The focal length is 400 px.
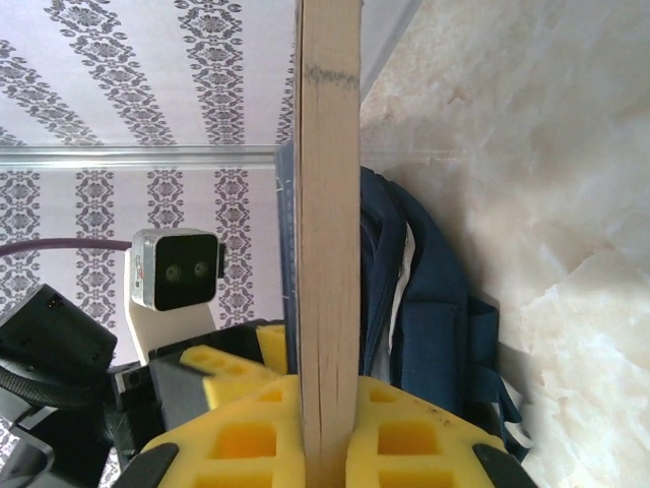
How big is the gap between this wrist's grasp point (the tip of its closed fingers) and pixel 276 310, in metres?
0.752

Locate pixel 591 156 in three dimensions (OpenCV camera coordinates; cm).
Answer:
(13.5, -4.7, 20.1)

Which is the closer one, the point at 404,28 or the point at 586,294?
the point at 586,294

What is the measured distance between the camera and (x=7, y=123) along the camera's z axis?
66.0 cm

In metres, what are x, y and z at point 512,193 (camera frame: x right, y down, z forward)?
(0.124, -0.036, 0.263)

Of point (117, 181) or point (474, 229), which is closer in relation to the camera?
point (474, 229)

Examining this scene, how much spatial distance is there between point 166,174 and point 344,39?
0.836 meters

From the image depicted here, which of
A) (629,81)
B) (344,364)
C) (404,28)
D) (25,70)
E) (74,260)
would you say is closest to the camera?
(344,364)

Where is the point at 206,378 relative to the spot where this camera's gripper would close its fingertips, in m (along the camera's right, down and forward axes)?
(-0.049, 0.018, 0.070)

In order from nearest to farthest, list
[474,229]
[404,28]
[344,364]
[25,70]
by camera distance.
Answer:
[344,364] < [474,229] < [404,28] < [25,70]

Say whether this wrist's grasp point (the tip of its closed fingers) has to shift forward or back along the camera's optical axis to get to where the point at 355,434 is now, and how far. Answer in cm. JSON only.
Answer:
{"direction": "back", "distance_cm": 2.7}

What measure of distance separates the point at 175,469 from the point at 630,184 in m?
0.212

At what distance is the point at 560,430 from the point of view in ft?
0.757

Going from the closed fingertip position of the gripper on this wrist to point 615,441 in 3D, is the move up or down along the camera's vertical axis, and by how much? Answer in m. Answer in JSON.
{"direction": "down", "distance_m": 0.060}

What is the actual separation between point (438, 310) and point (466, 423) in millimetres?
221

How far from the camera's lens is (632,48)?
17.7cm

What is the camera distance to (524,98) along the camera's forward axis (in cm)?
24.6

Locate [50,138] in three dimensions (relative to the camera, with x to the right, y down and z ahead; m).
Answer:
(-0.506, -0.202, 0.727)

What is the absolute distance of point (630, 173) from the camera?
181mm

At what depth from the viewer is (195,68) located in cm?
54.0

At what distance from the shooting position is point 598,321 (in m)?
0.202

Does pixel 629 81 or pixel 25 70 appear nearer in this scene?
pixel 629 81

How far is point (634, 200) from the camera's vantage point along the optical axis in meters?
0.180

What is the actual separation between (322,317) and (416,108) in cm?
37.8

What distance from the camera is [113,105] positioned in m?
0.624

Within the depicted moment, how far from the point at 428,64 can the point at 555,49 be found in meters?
0.165

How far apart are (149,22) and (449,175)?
37.3 centimetres
